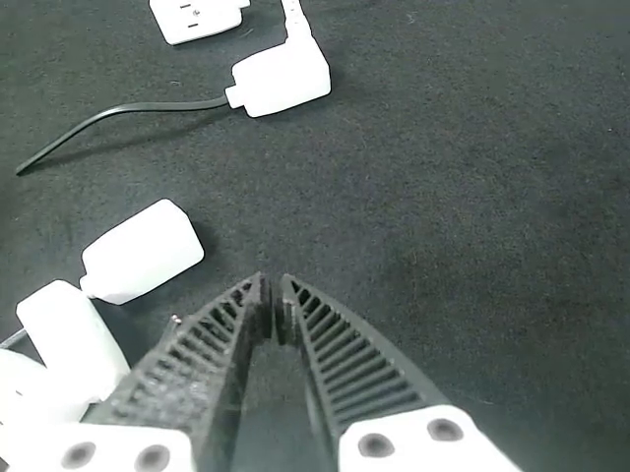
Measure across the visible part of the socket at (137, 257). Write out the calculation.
Physical span ~ 3.3 cm
Opposite edges: (118, 225), (155, 287)
Span in the image = sqrt((155 - 118)**2 + (287 - 225)**2) = 72 px
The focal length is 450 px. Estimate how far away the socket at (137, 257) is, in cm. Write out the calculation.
Depth = focal length * physical span / span in the image = 450 * 3.3 / 72 = 20.6 cm
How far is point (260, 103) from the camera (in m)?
0.241
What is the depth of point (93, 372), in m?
0.175
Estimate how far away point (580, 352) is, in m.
0.177
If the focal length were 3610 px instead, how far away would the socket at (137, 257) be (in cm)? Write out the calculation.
Depth = focal length * physical span / span in the image = 3610 * 3.3 / 72 = 165.5 cm
